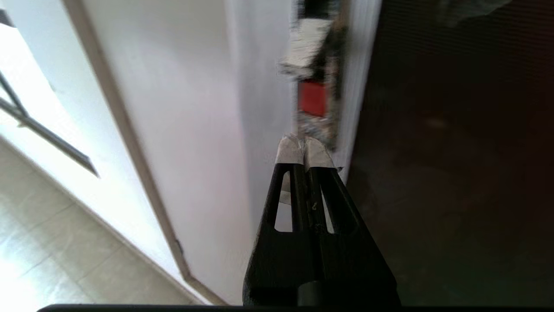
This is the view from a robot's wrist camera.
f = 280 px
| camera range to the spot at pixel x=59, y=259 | 1595 millimetres |
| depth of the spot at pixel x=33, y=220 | 1820 millimetres |
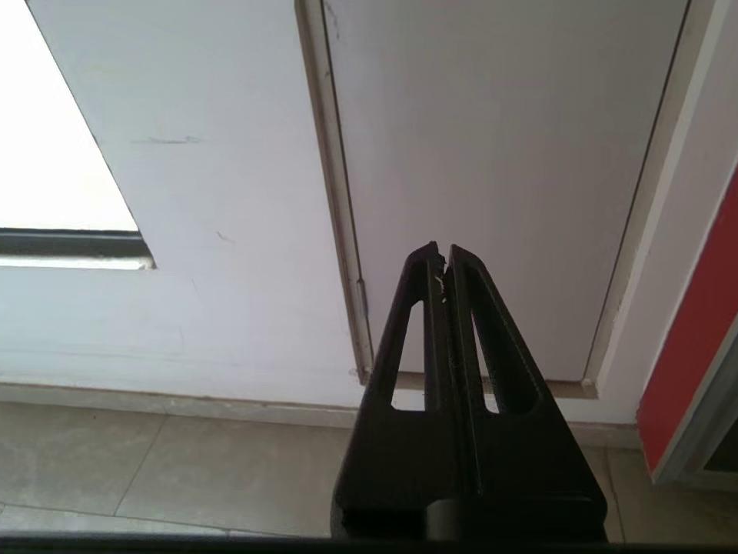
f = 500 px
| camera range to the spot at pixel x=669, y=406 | 912 millimetres |
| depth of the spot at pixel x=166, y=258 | 1042 millimetres |
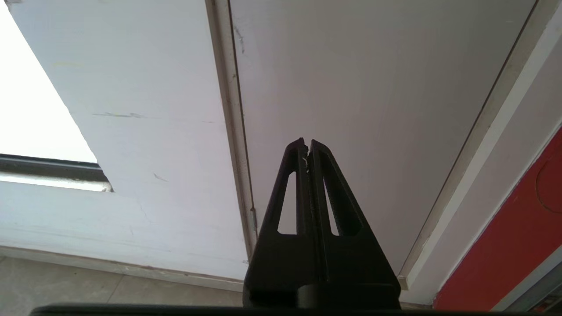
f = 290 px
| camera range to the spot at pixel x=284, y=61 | 572 millimetres |
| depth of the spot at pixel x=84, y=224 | 1015 millimetres |
